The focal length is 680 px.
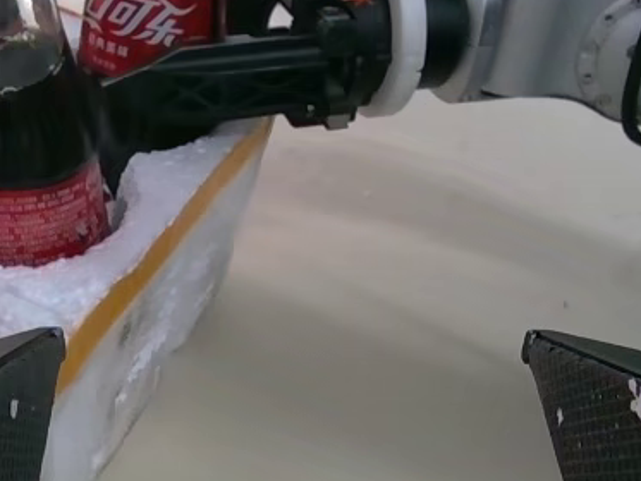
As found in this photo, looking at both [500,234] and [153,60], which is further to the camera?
[500,234]

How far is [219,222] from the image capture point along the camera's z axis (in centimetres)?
27.1

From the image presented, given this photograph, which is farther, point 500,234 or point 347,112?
point 500,234

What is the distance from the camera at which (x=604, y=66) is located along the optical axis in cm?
28.3

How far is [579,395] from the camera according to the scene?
0.301ft

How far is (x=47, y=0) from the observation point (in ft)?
0.57

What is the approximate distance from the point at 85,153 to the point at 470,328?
0.22 meters

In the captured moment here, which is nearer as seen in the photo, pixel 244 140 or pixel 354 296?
pixel 244 140

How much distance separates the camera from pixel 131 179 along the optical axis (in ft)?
0.74

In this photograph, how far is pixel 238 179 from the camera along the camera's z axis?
0.27 metres

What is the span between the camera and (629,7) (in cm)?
27.5

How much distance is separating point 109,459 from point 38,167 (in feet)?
0.39

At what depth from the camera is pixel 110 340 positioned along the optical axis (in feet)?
0.64

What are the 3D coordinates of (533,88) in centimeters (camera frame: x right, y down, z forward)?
(8.5, -6.1, 29.3)

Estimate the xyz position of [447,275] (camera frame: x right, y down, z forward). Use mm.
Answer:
(68, 20, 380)

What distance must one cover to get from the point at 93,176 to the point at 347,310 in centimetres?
17.0

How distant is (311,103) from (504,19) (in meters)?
0.08

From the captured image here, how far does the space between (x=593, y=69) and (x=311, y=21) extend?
0.12 metres

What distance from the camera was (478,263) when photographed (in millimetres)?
395

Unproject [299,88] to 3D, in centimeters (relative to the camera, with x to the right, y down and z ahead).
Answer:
(-0.8, -5.4, 24.7)

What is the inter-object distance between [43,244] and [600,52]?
221mm
